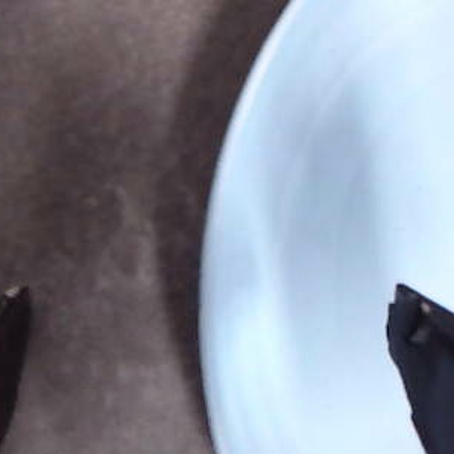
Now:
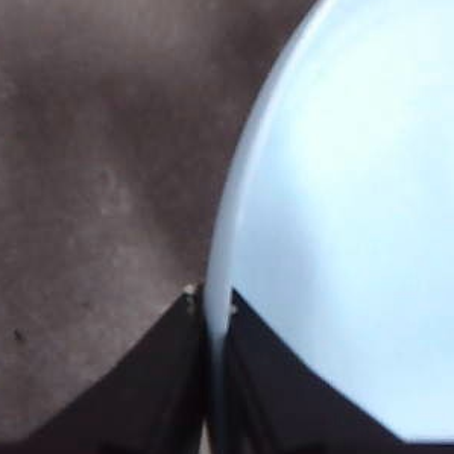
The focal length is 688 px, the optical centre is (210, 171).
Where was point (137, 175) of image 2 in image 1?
[179, 215]
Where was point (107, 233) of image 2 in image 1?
[100, 331]
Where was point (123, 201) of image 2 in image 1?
[143, 266]
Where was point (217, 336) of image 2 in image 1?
on the gripper
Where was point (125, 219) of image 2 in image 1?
[141, 306]
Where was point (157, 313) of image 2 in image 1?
out of view
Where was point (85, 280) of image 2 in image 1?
[40, 431]
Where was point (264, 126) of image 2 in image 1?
moved
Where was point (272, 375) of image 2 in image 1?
on the gripper
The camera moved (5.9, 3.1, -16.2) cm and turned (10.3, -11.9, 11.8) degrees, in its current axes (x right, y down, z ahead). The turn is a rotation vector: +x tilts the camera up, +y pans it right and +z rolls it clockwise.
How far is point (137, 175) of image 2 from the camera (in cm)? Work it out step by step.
Match in image 1: (179, 215)
Lens distortion: small
Corrected for the turn = (179, 215) rotated by (-10.3, 11.9, -11.8) degrees = (347, 334)
Disparity in x = 347 − 137 = 210 px
Pixels from centre = 347 − 210 = 137 px
Depth = (focal length × move right − pixels from centre × move ahead) ÷ disparity = (688 × 5.9 − 137 × (-16.2)) ÷ 210 = (4059.2 − (-2219.4)) ÷ 210 = 6278.6 ÷ 210 = 29.9 cm
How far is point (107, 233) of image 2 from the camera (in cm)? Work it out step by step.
Match in image 1: (100, 331)
Lens distortion: small
Corrected for the turn = (100, 331) rotated by (-10.3, 11.9, -11.8) degrees = (291, 472)
Disparity in y = 472 − 233 = 239 px
Pixels from centre = 472 − 171 = 301 px
Depth = (focal length × move down − pixels from centre × move ahead) ÷ disparity = (688 × 3.1 − 301 × (-16.2)) ÷ 239 = (2132.8 − (-4876.2)) ÷ 239 = 7009 ÷ 239 = 29.3 cm
